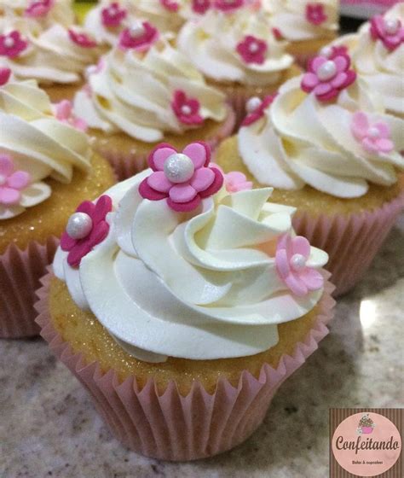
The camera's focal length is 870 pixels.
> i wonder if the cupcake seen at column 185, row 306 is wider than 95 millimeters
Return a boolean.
false
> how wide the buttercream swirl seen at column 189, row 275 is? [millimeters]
roughly 61 millimeters
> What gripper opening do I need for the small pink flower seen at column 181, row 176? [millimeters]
roughly 18 millimeters
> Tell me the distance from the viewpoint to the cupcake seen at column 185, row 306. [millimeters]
roughly 196 millimeters
